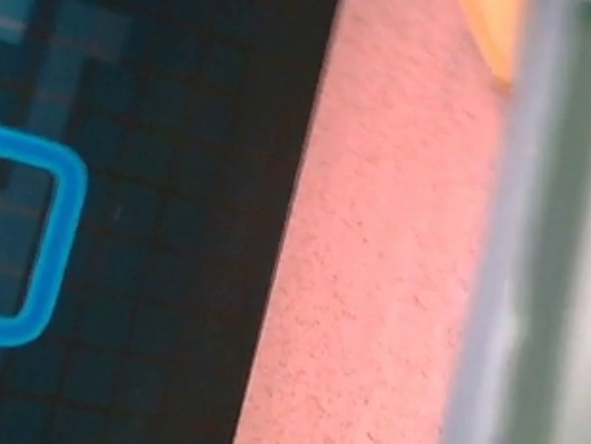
(1) Need depth of pixel (366, 328) from the camera. [centimetres] Just the number.
Solution: 38.5
(2) Find out if pixel (304, 191) is farther than 40 cm from the camera
Solution: yes
(3) Which has the larger distance to the camera, pixel (416, 27) or pixel (132, 180)?
Solution: pixel (132, 180)
(4) What's the distance from my viewpoint to pixel (37, 343) (centimetres)? Just the number.
Solution: 47.2
(5) What depth does the camera see pixel (187, 141) at (centimetres)? Just the number.
Solution: 50.8
(6) Find out if pixel (77, 191) is farther than 65 cm from the camera
Solution: no
(7) What is the distance between pixel (304, 191) and pixel (132, 180), measured point to point (centimetres)? Just the number.
Solution: 11.8
